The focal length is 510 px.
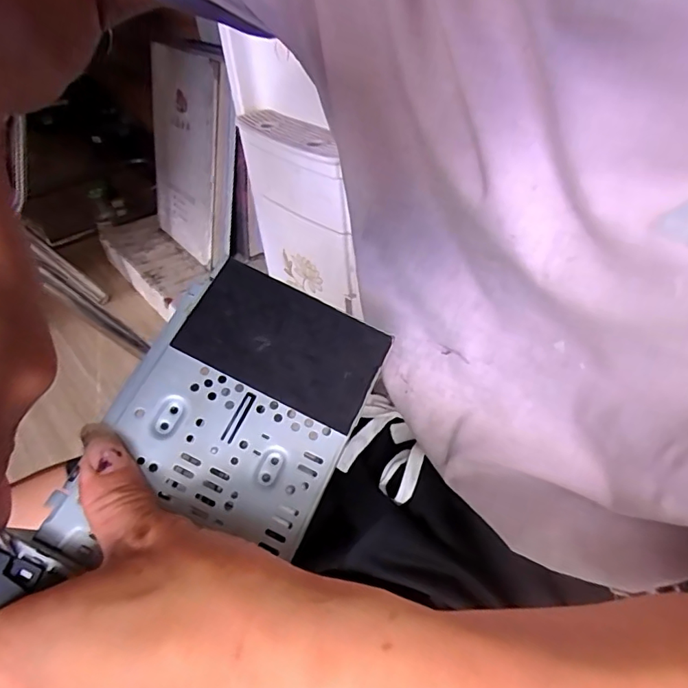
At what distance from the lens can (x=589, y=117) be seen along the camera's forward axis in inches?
6.30

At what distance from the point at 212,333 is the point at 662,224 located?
7.39 inches

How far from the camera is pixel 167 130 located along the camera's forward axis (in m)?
1.091

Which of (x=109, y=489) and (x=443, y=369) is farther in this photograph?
(x=443, y=369)

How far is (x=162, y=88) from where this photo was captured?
1.064 m

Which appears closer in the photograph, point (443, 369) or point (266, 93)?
point (443, 369)

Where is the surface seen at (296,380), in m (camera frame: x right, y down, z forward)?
(-0.022, 0.017, 0.240)

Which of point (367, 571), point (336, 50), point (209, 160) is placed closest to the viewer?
point (336, 50)

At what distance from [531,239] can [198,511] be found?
17.8 cm

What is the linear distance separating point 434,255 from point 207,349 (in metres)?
0.140

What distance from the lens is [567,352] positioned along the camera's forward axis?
0.257 metres

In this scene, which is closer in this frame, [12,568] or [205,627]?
[205,627]

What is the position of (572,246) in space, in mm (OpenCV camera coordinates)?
(90, -38, 199)

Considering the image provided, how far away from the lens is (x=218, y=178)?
101.8cm

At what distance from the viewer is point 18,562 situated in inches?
7.35

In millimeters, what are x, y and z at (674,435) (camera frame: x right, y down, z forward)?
(139, 39, 213)

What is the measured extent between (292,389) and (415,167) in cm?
13.8

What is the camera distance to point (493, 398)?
0.305 m

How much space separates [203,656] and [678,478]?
7.55 inches

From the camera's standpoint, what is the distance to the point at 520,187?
20.0cm

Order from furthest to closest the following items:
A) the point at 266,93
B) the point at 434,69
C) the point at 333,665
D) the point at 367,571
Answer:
the point at 266,93 > the point at 367,571 > the point at 434,69 > the point at 333,665

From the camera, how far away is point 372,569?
319mm
